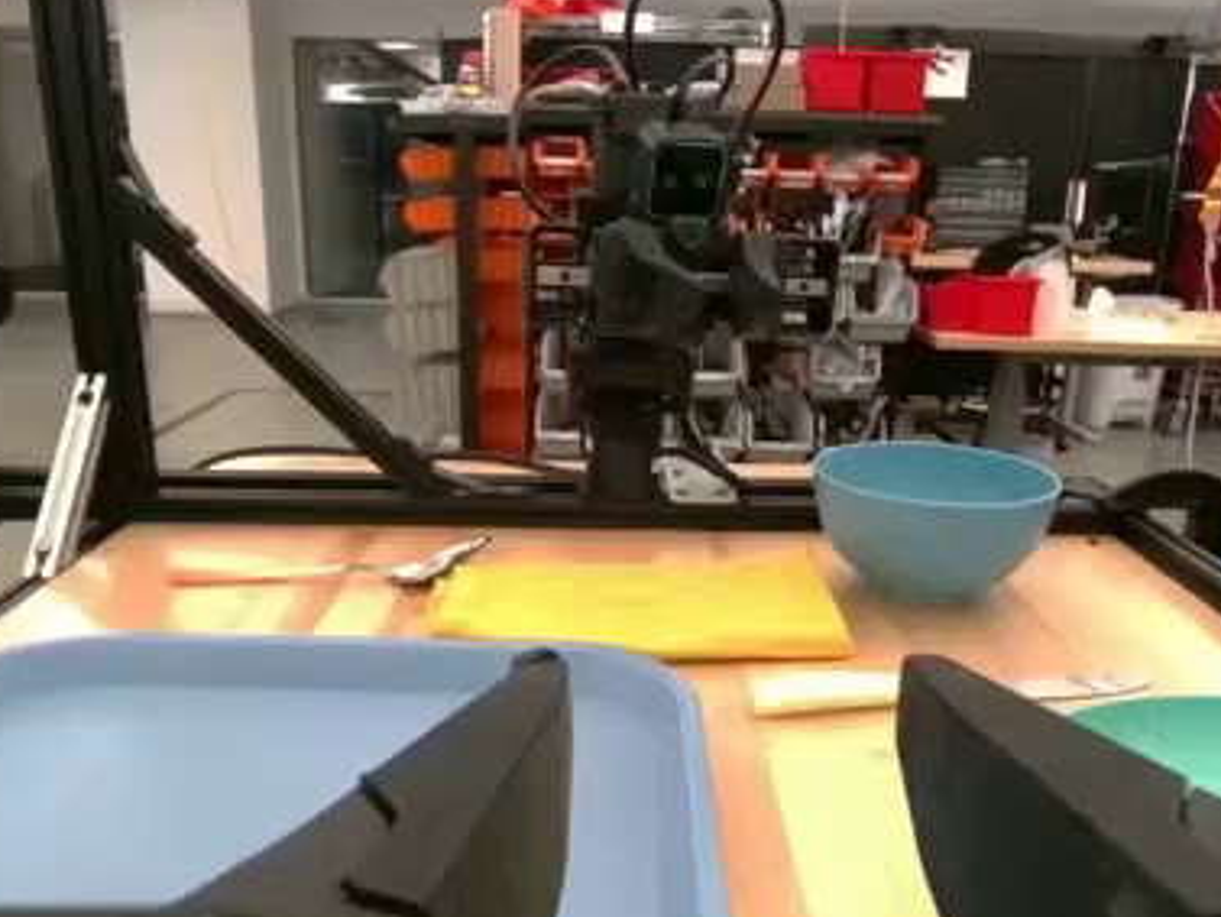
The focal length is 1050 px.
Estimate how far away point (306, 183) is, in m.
5.283
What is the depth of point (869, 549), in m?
0.615
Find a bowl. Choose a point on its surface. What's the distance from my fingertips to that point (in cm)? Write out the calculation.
Where the fingertips would meet: pixel (731, 695), depth ~ 10.9 cm
Bowl: pixel (937, 510), depth ~ 58.0 cm
Ahead = object depth - fingertip depth = 58.0 - 10.9 = 47.1 cm
Right of the fingertips ~ 16.0 cm
Down from the fingertips ~ -2.2 cm
Total distance = sqrt(ahead**2 + right**2 + down**2) = sqrt(47.1**2 + 16.0**2 + (-2.2)**2) = 49.8 cm
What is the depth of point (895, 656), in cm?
56.8
